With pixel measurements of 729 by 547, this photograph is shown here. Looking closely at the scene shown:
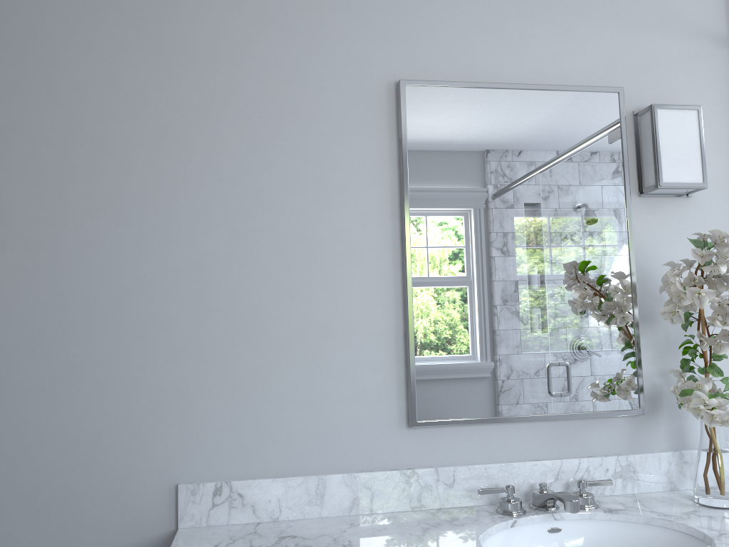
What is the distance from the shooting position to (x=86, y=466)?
5.26 ft

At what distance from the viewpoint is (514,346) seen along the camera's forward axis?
1.78 metres

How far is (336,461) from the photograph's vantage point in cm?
170

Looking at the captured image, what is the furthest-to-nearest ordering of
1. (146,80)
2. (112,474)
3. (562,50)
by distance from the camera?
(562,50)
(146,80)
(112,474)

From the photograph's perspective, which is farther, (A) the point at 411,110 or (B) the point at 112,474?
(A) the point at 411,110

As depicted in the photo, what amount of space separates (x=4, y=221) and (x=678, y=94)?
1.99m

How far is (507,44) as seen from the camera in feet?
6.22

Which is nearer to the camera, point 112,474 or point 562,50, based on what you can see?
point 112,474

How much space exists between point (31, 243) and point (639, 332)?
1697 millimetres

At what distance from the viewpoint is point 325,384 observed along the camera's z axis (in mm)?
1718

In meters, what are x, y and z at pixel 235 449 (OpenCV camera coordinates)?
(-0.34, 0.47, 1.67)

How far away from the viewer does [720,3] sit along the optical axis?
2025 mm

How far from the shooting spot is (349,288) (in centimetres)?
175

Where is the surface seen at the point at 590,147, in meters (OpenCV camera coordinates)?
(0.67, -0.37, 1.88)

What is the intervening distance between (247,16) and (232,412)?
110 centimetres

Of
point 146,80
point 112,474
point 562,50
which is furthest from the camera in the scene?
point 562,50

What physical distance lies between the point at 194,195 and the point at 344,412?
2.35 ft

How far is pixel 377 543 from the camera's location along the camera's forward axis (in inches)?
57.4

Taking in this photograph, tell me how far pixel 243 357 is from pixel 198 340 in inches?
4.9

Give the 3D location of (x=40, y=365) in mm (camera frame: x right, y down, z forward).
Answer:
(-827, 233, 1609)

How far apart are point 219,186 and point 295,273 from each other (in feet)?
1.03

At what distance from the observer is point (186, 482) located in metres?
1.64

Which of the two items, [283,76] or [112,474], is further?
[283,76]
